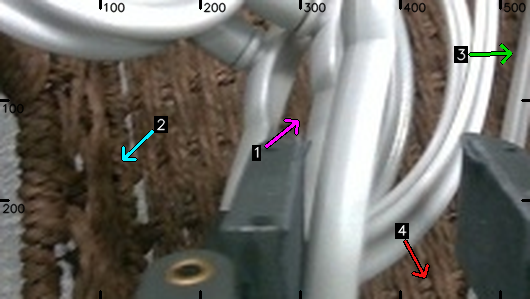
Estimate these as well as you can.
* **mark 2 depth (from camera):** 20 cm
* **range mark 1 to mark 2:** 6 cm
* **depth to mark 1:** 21 cm
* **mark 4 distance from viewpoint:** 19 cm
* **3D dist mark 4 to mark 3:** 10 cm
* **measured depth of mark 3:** 22 cm
